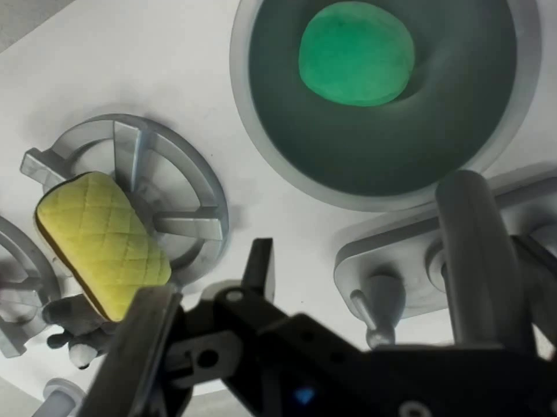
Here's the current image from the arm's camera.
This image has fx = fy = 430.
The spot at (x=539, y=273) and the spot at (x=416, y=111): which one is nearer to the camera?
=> spot at (x=539, y=273)
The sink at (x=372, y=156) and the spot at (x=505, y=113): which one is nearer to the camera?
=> spot at (x=505, y=113)
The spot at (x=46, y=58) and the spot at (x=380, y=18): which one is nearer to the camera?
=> spot at (x=380, y=18)
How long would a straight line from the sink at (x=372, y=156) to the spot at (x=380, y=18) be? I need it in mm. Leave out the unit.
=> 81
